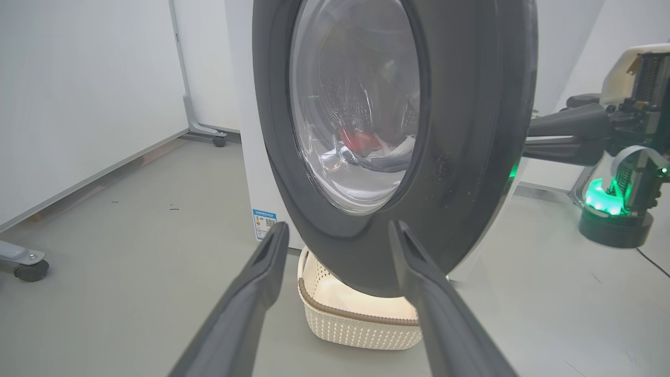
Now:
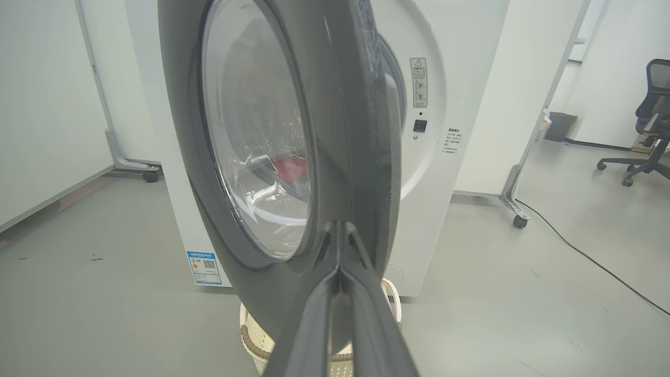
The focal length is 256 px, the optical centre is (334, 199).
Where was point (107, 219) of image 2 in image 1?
[183, 175]
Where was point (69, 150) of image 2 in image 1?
[154, 112]
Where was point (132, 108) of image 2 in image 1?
[207, 76]
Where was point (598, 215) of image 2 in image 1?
out of view
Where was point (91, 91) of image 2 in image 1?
[173, 59]
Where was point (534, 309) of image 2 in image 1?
[590, 314]
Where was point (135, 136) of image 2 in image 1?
[208, 103]
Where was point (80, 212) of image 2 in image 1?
[161, 168]
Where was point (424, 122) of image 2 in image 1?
hidden
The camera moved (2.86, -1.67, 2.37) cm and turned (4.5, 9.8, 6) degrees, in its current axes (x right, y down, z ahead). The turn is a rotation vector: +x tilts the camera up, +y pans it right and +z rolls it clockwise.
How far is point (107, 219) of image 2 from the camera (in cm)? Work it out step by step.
Match in image 1: (183, 175)
Lens distortion: too large to triangulate
Depth ≈ 87.8 cm
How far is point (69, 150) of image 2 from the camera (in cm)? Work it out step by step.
Match in image 1: (154, 112)
Lens distortion: too large to triangulate
Depth ≈ 88.5 cm
